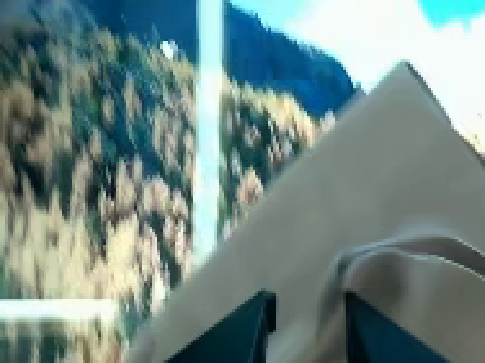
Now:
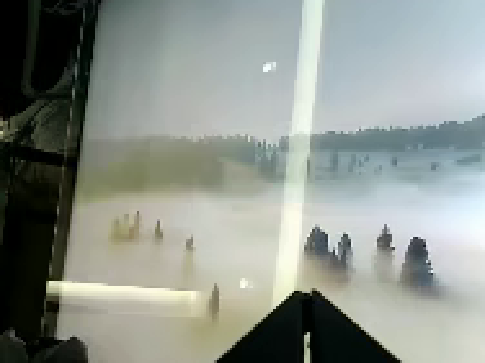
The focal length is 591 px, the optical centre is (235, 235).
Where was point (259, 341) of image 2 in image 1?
on the gripper
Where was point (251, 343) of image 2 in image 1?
on the gripper
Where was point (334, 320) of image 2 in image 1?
on the gripper
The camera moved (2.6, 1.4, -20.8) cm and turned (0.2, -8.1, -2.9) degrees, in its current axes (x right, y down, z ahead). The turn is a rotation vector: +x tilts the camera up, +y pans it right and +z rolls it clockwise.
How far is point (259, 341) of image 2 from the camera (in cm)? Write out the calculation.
In image 1: it moves with the camera, so can't triangulate
Depth by eye ≈ 13.0 cm
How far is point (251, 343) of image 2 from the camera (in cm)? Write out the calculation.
In image 1: it moves with the camera, so can't triangulate
Depth by eye ≈ 12.9 cm
